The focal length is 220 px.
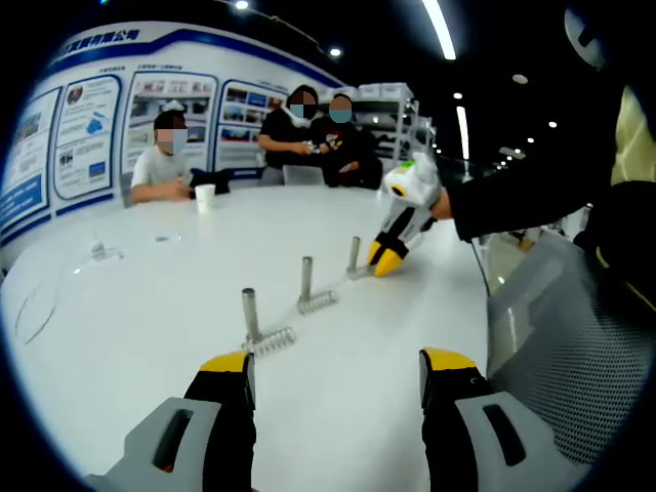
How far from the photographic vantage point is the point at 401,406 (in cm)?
14.3

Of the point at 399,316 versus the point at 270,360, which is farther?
the point at 399,316

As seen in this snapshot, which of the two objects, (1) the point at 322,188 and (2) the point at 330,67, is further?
(2) the point at 330,67

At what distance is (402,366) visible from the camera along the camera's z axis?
18.5 centimetres

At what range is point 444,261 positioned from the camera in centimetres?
45.4

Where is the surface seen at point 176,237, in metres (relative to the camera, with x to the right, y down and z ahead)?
(-0.355, -0.034, 0.399)

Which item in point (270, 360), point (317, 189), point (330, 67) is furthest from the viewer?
point (330, 67)

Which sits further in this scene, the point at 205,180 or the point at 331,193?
the point at 331,193

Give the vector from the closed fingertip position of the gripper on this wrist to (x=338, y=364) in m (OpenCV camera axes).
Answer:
(0.001, 0.046, 0.068)

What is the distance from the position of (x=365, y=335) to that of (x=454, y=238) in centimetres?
60.4

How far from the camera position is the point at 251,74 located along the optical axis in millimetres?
1744

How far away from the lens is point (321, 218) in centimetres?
66.0

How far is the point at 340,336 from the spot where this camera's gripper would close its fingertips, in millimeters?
108

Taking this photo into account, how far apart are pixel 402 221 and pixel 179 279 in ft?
1.219

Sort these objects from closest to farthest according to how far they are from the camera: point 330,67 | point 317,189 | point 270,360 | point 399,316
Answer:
point 270,360 < point 399,316 < point 317,189 < point 330,67

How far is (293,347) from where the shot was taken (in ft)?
0.642

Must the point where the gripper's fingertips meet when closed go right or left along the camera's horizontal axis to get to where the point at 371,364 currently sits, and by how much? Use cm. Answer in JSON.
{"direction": "right", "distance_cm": 3.3}

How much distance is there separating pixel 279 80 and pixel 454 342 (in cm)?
307.5

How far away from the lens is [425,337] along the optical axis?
0.740 feet

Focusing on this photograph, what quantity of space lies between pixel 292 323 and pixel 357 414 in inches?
4.86

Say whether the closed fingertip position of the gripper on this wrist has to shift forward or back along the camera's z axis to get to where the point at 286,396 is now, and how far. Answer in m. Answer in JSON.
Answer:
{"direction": "forward", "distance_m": 0.029}

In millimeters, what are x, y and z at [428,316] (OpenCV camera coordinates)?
(128, 86, 265)

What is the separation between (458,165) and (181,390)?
4.600 m

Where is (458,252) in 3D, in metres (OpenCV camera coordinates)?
(0.346, 0.001, 0.533)

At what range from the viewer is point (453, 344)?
0.213m

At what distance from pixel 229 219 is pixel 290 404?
534mm

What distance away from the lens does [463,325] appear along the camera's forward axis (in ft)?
0.811
